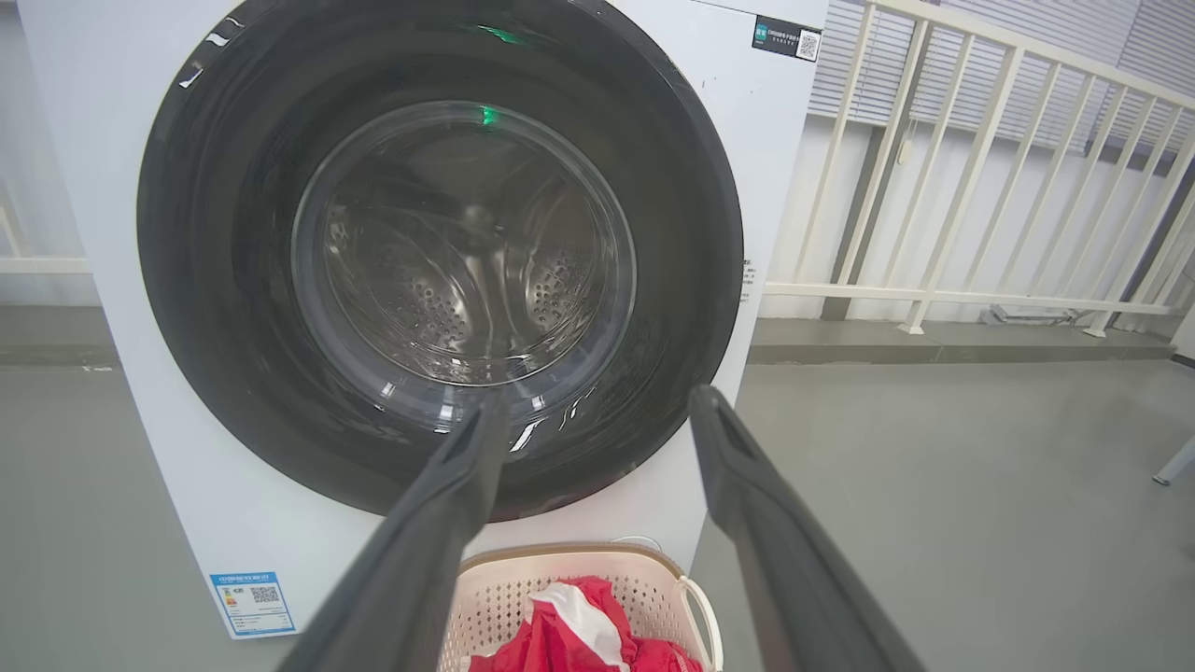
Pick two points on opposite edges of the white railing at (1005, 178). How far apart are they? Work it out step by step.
True span ~ 84.2 cm
Edges: (972, 307), (1041, 42)
Apparent span = sqrt((1041 - 972)**2 + (307 - 42)**2) = 274 px
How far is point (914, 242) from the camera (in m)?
1.51
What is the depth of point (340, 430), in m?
0.43
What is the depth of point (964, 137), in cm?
138.2
